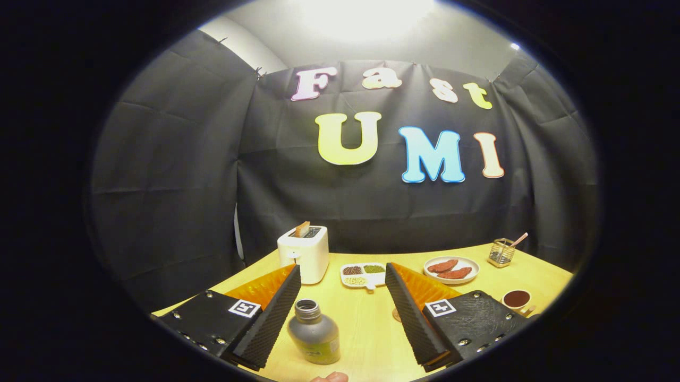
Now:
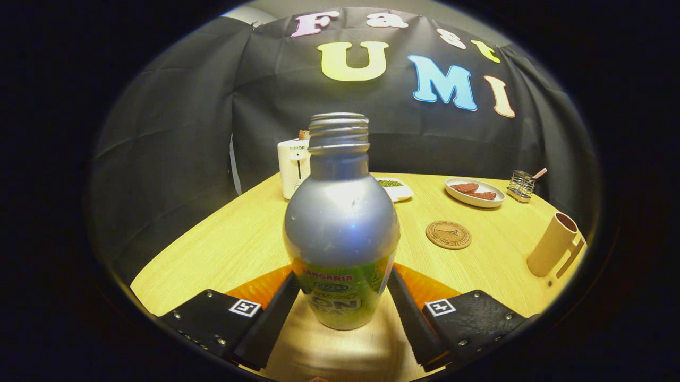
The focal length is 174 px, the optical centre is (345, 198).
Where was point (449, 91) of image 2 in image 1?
[437, 166]
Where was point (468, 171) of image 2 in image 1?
[454, 243]
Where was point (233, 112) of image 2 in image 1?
[238, 182]
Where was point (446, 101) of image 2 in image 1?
[434, 178]
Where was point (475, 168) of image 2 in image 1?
[460, 239]
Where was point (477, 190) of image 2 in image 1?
[454, 267]
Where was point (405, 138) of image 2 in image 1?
[392, 220]
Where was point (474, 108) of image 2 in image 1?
[461, 178]
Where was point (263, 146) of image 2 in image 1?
[264, 222]
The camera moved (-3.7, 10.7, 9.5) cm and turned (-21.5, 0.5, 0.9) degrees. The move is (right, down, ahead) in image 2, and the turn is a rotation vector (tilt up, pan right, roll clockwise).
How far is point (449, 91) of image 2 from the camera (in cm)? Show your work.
In image 1: (437, 166)
Lens distortion: too large to triangulate
Estimated depth ~ 51.2 cm
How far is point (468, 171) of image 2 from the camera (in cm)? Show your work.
In image 1: (454, 243)
Lens distortion: too large to triangulate
Estimated depth ~ 64.7 cm
